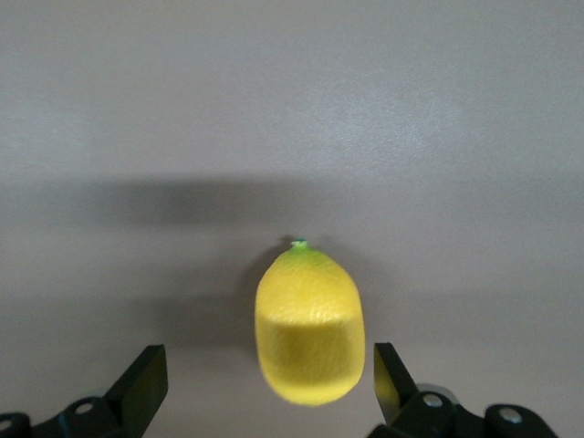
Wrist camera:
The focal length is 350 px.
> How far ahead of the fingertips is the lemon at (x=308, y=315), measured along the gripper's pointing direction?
Looks like 10 mm.
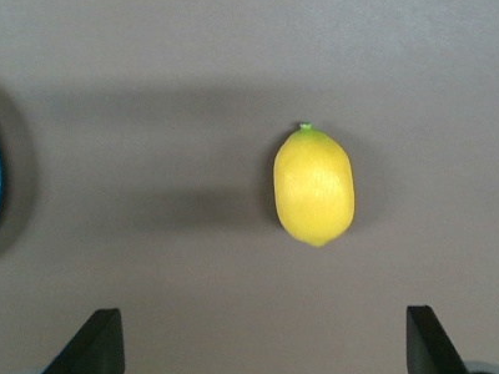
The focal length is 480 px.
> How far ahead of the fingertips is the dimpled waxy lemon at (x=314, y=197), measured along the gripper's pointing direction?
Looks like 174 mm.
